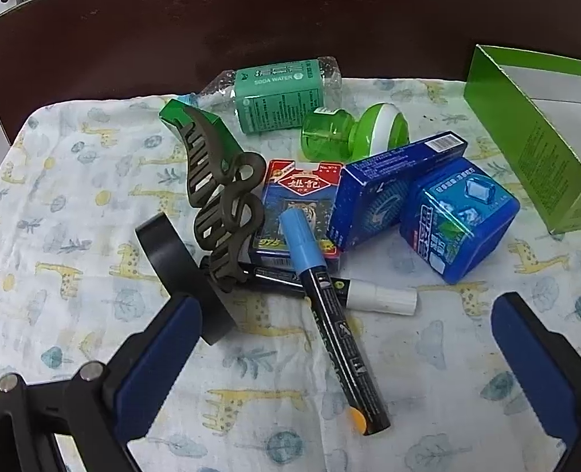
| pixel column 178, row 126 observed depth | 9.1 inches |
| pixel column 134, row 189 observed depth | 11.1 inches |
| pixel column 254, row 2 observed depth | 10.5 inches |
